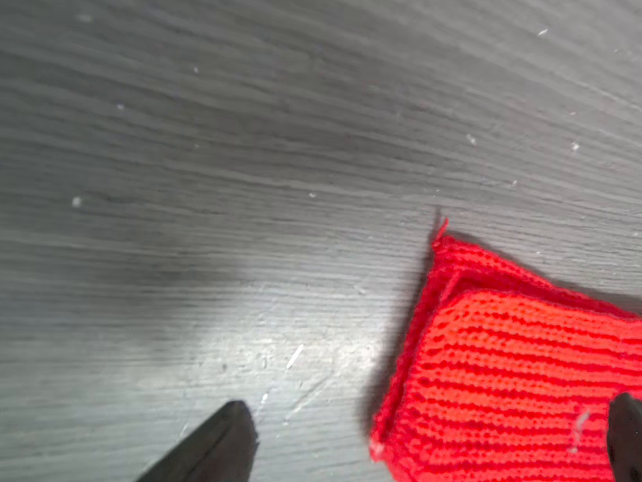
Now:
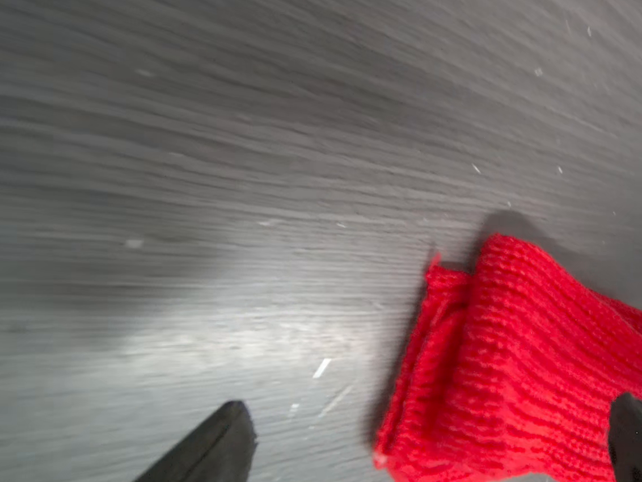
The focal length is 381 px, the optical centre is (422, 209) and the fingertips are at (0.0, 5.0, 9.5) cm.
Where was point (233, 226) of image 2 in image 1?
[183, 188]
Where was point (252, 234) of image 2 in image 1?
[206, 199]
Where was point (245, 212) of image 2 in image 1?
[199, 175]
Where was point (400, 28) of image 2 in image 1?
out of view
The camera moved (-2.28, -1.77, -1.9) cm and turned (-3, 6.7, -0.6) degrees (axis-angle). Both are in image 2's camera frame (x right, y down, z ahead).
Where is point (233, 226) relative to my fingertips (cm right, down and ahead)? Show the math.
Same point in image 1: (183, 188)
Lens distortion: small
Corrected for the turn = (183, 188) rotated by (3, -6.7, 0.6) degrees = (115, 162)
Shift in x = 115 − 233 = -118 px
Pixels from centre = 115 − 422 = -307 px
Depth = (focal length × move right − pixels from centre × move ahead) ÷ shift = (381 × (-2.28) − (-307) × (-1.9)) ÷ (-118) = (-868.68 − 583.3) ÷ (-118) = -1451.98 ÷ (-118) = 12.3 cm
Right of the camera = (x − centre x) × depth ÷ focal length = (233 − 422) × 12.3 ÷ 381 = -6.1 cm
Down from the camera = (y − centre y) × depth ÷ focal length = (226 − 209) × 12.3 ÷ 381 = 0.5 cm
Offset = (right, down, depth) − fingertips = (-6.1, 0.5, 12.3) − (0.0, 5.0, 9.5) = (-6.1, -4.5, 2.8) cm
Between the fingers? no
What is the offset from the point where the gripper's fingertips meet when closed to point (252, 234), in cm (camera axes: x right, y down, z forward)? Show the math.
Same point in image 1: (206, 199)
Lens distortion: small
Corrected for the turn = (206, 199) rotated by (3, -6.7, 0.6) degrees = (142, 175)
Shift in x = 142 − 252 = -110 px
Pixels from centre = 142 − 422 = -280 px
Depth = (focal length × move right − pixels from centre × move ahead) ÷ shift = (381 × (-2.28) − (-280) × (-1.9)) ÷ (-110) = (-868.68 − 532) ÷ (-110) = -1400.68 ÷ (-110) = 12.7 cm
Right of the camera = (x − centre x) × depth ÷ focal length = (252 − 422) × 12.7 ÷ 381 = -5.7 cm
Down from the camera = (y − centre y) × depth ÷ focal length = (234 − 209) × 12.7 ÷ 381 = 0.8 cm
Offset = (right, down, depth) − fingertips = (-5.7, 0.8, 12.7) − (0.0, 5.0, 9.5) = (-5.7, -4.2, 3.2) cm
Between the fingers? no
